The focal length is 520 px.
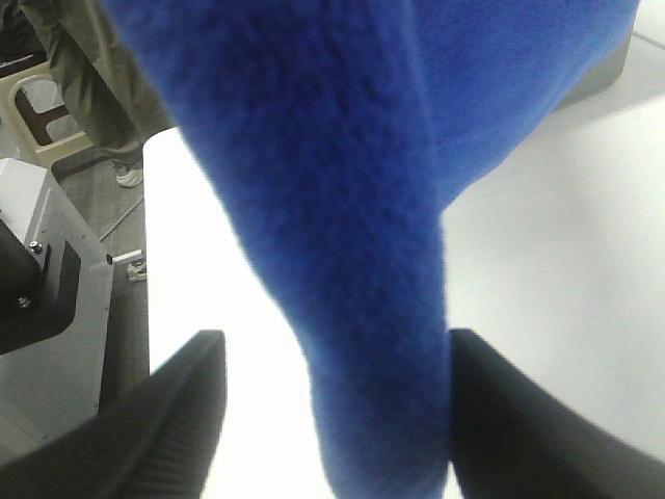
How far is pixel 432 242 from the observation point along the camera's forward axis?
0.089 m

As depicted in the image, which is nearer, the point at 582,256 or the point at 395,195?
the point at 395,195

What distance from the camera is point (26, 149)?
6.213 feet

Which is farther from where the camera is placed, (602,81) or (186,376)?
(602,81)

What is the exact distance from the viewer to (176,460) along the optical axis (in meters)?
0.086

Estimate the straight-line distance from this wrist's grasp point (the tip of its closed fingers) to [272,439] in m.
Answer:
0.240

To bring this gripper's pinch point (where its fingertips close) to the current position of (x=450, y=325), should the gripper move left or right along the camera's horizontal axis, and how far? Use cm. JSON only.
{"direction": "right", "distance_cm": 8.3}

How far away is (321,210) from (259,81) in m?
0.021

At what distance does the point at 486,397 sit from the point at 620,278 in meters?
0.321

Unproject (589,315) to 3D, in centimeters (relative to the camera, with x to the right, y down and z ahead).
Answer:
(17.1, 5.6, 34.9)

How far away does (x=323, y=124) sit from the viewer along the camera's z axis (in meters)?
0.073

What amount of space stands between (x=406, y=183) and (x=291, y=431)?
0.292 metres

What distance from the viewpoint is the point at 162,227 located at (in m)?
0.524

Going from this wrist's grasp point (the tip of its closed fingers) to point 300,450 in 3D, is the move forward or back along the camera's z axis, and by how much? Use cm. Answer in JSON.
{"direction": "forward", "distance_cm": 20.5}

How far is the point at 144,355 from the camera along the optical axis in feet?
4.200

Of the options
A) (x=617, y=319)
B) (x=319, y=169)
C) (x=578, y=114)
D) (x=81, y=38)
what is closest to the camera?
(x=319, y=169)

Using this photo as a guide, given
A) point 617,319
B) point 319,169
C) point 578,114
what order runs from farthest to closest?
1. point 578,114
2. point 617,319
3. point 319,169

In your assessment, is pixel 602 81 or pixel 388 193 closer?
pixel 388 193

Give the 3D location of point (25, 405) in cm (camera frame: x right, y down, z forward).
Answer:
(-53.9, 30.6, 92.2)

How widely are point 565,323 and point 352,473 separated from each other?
28.0 centimetres

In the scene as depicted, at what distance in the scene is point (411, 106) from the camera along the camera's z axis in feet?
0.252

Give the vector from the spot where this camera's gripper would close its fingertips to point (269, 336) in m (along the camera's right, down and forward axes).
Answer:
(-0.048, 0.048, 0.274)

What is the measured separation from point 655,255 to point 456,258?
13.6 centimetres

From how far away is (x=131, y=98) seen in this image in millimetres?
1593

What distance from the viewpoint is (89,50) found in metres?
1.492

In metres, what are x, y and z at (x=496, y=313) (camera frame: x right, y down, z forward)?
(0.114, 0.057, 0.365)

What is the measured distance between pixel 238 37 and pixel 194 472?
0.077 meters
